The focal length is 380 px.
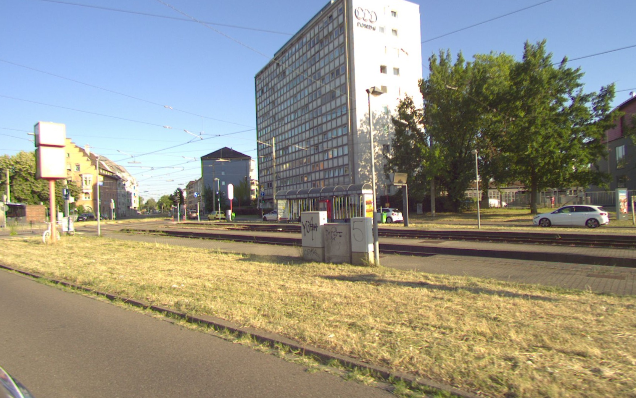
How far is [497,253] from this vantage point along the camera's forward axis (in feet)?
40.3

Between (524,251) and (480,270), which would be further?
(524,251)

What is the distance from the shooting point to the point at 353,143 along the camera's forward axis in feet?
181

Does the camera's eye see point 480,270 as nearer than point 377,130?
Yes

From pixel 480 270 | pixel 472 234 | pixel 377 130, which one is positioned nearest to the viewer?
pixel 480 270

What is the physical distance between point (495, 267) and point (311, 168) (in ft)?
187

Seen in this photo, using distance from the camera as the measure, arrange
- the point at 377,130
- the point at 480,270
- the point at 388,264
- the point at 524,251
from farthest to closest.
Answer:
the point at 377,130
the point at 524,251
the point at 388,264
the point at 480,270

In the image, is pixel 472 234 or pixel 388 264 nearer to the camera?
pixel 388 264

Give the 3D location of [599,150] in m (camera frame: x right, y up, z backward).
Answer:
(24.50, 4.12, -33.00)

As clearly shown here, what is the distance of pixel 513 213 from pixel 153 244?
34.5 meters

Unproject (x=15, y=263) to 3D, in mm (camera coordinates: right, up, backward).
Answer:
(-8435, -1752, -10633)

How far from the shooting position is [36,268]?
32.3 ft

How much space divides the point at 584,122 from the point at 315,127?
3906cm

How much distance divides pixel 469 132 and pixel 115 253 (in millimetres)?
32556

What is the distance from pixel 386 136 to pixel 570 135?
26848mm

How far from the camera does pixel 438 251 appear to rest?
538 inches

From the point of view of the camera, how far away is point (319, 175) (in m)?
62.7

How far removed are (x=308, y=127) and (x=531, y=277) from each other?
5956 cm

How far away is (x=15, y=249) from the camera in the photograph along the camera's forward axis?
1531cm

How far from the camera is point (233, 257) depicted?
12.1 m

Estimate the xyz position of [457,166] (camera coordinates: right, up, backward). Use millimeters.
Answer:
(14941, 3400, -40744)

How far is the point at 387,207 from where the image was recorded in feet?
134

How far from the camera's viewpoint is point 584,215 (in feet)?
82.0
